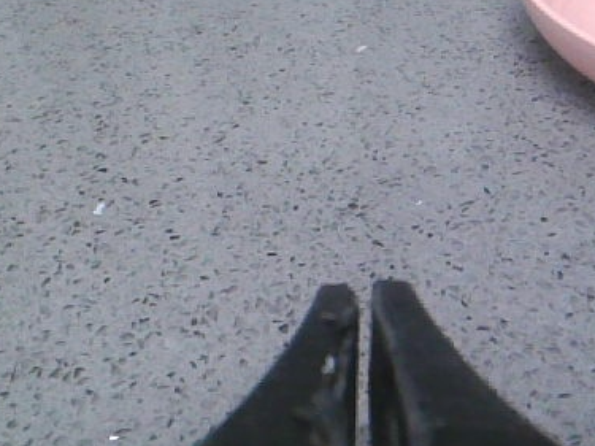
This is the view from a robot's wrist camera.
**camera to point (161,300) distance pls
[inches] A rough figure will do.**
~8in

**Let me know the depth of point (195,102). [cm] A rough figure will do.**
~26cm

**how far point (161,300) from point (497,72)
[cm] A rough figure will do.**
~15cm

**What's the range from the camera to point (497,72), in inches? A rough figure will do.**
~11in

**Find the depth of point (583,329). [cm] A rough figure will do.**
~18cm

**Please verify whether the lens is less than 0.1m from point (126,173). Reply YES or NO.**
NO

